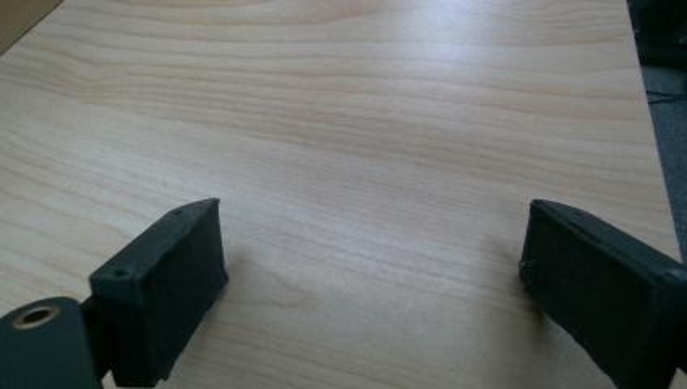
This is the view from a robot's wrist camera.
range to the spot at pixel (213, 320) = 9 cm
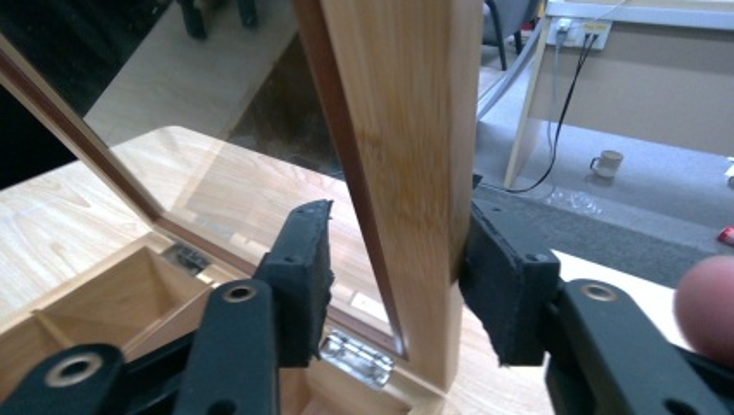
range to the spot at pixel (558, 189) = 163 cm
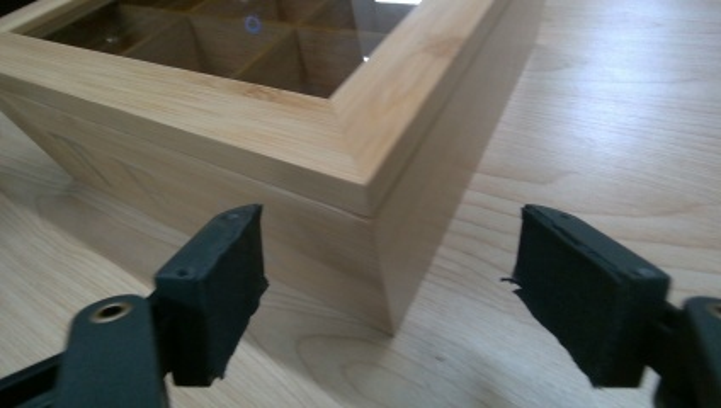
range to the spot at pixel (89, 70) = 14 cm
